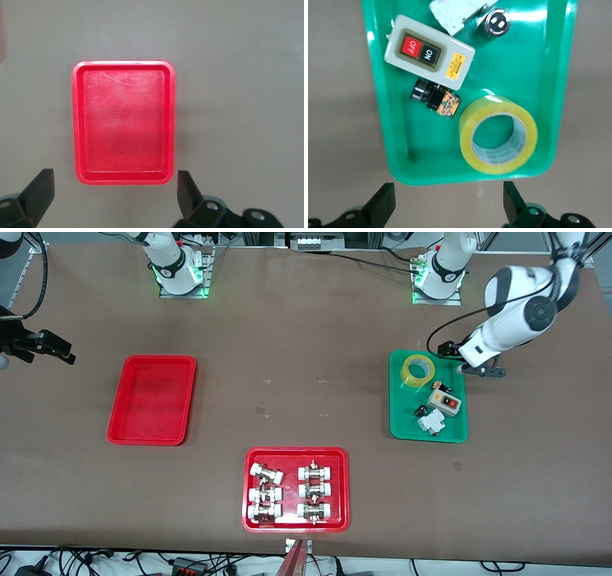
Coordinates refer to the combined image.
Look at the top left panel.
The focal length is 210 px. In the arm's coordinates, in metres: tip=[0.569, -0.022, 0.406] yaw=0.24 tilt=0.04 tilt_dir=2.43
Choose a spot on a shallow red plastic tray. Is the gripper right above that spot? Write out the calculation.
Shallow red plastic tray: at (79, 125)
Spot straight below the gripper: (129, 107)
Error right in the picture ≈ -0.134 m
Error up in the picture ≈ -0.043 m
Picture right, in the arm's axes = (cos(yaw), sin(yaw)) = (cos(0.24), sin(0.24)) = (0.971, 0.238)
Picture up, in the arm's axes = (-sin(yaw), cos(yaw)) = (-0.238, 0.971)
Move = error right * picture right + error up * picture up = -0.134 * (0.971, 0.238) + (-0.043) * (-0.238, 0.971) = (-0.120, -0.074) m
Goal = tip + move = (0.569, -0.022) + (-0.120, -0.074) = (0.449, -0.096) m
Length of the move = sqrt((-0.120)^2 + (-0.074)^2) = 0.141 m
Lined up (within 0.02 m)? 0.141 >= 0.02, so no
